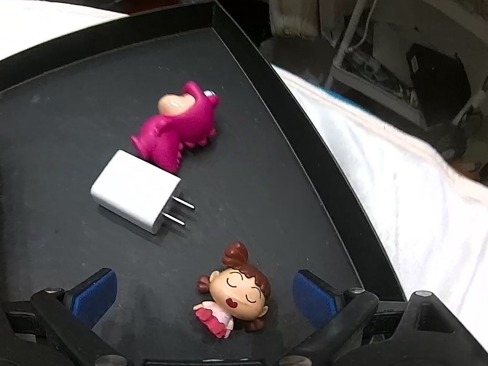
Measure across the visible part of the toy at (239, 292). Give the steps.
Actual size ~ 3.8 cm
Endpoints: (206, 326), (260, 272)
Apparent size = sqrt((260 - 206)**2 + (326 - 272)**2) = 76 px
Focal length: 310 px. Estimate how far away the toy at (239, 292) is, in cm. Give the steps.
Depth = focal length * actual size / apparent size = 310 * 3.8 / 76 = 15.5 cm
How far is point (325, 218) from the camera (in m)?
0.192
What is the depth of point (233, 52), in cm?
25.6
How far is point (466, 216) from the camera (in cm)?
18.5
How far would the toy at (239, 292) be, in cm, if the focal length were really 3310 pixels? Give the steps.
Depth = focal length * actual size / apparent size = 3310 * 3.8 / 76 = 165.5 cm
